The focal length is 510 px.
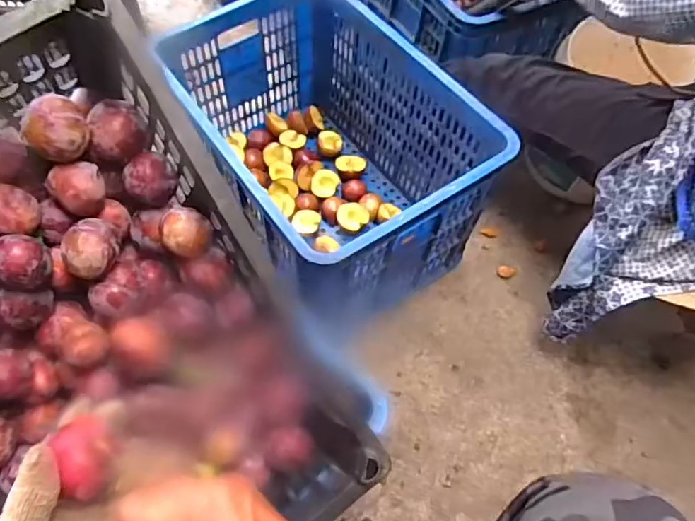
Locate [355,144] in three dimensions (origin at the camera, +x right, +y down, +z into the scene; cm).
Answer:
(1.4, -25.4, 116.3)

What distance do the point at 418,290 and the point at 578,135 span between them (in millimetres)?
354

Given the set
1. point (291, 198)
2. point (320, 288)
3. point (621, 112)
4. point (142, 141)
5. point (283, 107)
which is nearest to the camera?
point (142, 141)

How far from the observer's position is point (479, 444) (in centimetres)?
85.0

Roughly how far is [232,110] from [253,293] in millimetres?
670

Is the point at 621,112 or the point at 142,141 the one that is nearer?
the point at 142,141

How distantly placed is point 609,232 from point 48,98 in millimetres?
712

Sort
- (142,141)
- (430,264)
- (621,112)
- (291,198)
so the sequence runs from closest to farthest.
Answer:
(142,141) → (621,112) → (430,264) → (291,198)

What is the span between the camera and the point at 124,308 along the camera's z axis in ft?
1.571

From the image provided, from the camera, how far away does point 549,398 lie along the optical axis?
90.0cm

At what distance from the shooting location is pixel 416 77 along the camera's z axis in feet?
2.911

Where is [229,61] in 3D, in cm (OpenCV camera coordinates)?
(-23.6, -39.1, 101.8)

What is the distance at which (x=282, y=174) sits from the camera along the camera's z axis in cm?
107.5

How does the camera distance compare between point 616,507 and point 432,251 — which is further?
point 432,251

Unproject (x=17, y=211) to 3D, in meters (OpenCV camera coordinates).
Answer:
(-0.300, -0.045, 0.438)

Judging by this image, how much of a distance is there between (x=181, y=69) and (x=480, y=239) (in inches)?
25.81

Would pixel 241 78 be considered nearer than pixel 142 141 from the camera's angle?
No

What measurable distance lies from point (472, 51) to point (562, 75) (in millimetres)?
209

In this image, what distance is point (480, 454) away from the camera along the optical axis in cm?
84.1

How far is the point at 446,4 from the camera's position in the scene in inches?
37.65

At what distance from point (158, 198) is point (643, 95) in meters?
0.711

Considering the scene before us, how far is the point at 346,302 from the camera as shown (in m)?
0.803

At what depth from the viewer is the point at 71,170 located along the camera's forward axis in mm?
454
